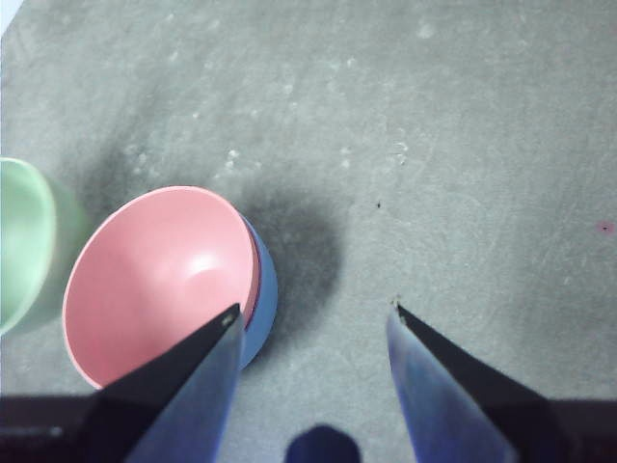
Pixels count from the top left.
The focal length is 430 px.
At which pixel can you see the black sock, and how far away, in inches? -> not found
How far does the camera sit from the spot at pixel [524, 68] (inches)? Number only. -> 14.3
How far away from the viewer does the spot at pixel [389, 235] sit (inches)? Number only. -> 13.7
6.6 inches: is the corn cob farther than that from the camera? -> not in this picture
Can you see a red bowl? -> yes
